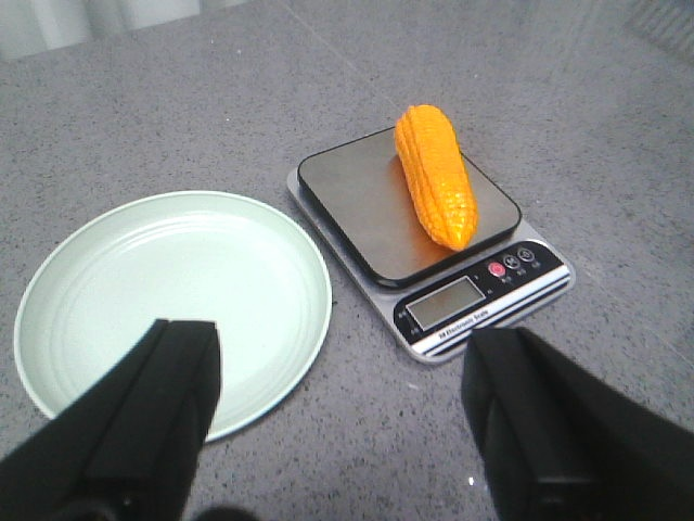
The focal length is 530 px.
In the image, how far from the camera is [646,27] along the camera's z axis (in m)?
0.698

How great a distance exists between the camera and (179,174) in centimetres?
46.8

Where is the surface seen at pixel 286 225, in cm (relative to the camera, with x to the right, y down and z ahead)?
(-4.6, -0.8, 39.7)

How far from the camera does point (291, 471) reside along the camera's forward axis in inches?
12.18

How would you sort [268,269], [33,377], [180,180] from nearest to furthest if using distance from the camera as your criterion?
1. [33,377]
2. [268,269]
3. [180,180]

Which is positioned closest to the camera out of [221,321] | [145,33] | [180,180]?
[221,321]

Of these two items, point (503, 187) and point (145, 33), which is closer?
point (503, 187)

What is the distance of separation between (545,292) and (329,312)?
15.6cm

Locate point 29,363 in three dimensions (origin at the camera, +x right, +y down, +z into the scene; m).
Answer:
(-0.189, 0.075, 0.319)

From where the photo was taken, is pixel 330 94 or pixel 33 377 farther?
pixel 330 94

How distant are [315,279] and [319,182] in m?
0.084

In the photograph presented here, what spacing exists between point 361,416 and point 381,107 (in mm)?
331

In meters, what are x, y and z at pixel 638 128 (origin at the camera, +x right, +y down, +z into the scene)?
(0.298, -0.110, 0.550)

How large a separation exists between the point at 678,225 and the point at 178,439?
1.607ft

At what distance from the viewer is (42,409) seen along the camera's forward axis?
0.297 m

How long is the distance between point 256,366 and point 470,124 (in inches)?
13.13

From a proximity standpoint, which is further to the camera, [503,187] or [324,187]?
[503,187]

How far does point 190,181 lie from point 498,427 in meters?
0.413

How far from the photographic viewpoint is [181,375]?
0.300 ft

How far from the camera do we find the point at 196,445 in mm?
96

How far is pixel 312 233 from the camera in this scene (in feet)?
1.409

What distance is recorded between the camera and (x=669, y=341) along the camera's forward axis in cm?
38.2

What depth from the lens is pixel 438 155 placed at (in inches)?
15.14
